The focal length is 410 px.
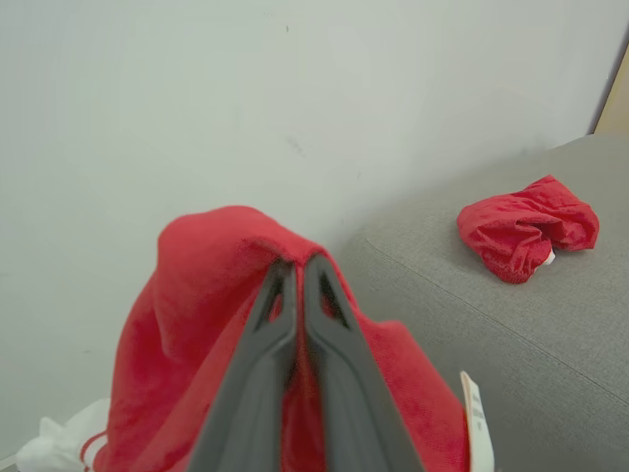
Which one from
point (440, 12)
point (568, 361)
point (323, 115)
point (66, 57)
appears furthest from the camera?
point (440, 12)

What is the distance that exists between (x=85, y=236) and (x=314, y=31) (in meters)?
0.416

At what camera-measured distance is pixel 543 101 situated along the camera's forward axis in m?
1.175

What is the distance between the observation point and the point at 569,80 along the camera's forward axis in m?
1.235

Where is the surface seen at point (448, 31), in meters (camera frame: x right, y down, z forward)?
(0.251, -0.383, 0.768)

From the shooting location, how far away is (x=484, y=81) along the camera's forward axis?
921 millimetres

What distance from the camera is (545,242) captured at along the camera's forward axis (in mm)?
510

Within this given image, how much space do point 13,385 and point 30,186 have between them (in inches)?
10.78

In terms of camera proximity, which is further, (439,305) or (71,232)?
(439,305)

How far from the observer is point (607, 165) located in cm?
84.6

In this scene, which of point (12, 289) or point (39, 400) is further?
point (39, 400)

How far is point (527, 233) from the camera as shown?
49.5 centimetres

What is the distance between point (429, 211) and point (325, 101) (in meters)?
0.240

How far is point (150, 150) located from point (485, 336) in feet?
1.517

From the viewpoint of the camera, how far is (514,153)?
3.918 ft

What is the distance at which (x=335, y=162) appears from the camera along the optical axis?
71.7cm

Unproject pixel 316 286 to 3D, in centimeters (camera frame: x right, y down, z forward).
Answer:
(0.0, 1.2, 9.3)

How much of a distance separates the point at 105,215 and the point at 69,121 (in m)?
0.119

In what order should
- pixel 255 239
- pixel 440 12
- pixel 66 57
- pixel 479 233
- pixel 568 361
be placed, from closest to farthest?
1. pixel 255 239
2. pixel 66 57
3. pixel 568 361
4. pixel 479 233
5. pixel 440 12

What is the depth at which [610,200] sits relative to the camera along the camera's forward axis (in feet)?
2.266

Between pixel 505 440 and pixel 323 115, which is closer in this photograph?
pixel 505 440

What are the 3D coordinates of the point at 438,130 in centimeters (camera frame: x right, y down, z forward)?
(26.5, -22.6, 88.6)

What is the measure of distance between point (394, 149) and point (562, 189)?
32.7 centimetres
